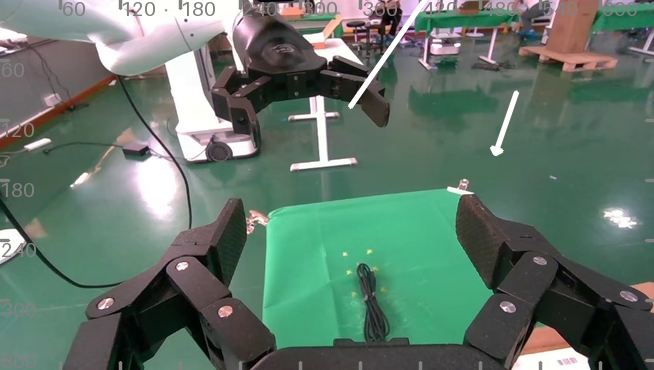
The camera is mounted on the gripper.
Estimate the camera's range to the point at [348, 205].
The depth of the point at [348, 205] is 969 millimetres.
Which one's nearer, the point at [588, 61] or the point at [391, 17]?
Out of the point at [588, 61] and the point at [391, 17], closest to the camera is the point at [588, 61].
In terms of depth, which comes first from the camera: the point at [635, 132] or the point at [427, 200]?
Measured from the camera, the closer of the point at [635, 132] and the point at [427, 200] is the point at [427, 200].
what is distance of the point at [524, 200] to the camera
The point at [524, 200] has a depth from the camera of 1027 millimetres.
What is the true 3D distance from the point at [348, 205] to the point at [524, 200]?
As the crow flies, the point at [348, 205] to the point at [524, 200] is 548 millimetres.
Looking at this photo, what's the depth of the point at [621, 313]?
Along the camera's viewing axis, the point at [621, 313] is 81 millimetres out.
